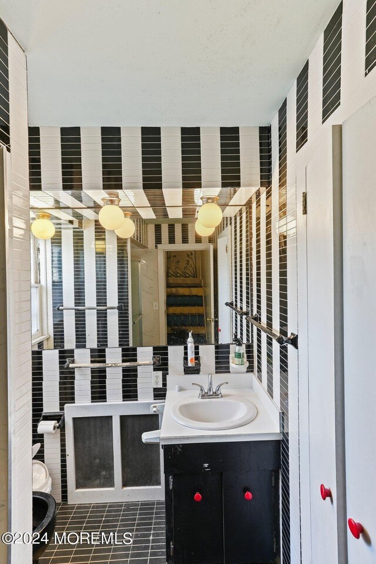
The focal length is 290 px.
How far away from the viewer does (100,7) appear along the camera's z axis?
2.91 feet

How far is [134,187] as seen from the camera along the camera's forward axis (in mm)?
1673

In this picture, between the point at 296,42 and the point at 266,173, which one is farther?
the point at 266,173

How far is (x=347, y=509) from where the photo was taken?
0.79 m

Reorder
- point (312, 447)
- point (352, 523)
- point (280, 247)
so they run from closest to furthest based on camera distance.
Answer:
point (352, 523), point (312, 447), point (280, 247)

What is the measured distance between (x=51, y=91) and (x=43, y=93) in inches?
1.8

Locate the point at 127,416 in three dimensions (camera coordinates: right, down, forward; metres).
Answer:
(-0.41, 0.91, 1.95)

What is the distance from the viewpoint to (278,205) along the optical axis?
4.86 feet

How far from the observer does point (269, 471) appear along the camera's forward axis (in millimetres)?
1462

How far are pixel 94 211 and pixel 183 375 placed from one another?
125 cm

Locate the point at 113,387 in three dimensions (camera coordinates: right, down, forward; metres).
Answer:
(-0.50, 0.71, 1.93)

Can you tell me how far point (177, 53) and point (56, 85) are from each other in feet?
1.85

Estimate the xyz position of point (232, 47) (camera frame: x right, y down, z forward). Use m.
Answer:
(0.17, -0.86, 1.06)

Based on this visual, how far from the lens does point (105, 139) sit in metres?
1.63

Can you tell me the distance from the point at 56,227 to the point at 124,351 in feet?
3.11

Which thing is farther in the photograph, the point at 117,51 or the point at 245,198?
the point at 245,198

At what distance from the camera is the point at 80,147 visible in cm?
163

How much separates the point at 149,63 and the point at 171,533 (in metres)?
2.14

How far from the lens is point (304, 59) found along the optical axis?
1133 millimetres

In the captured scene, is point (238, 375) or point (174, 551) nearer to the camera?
point (174, 551)

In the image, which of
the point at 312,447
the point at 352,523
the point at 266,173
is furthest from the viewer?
the point at 266,173

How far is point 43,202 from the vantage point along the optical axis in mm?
1810

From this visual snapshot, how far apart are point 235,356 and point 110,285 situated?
0.96m
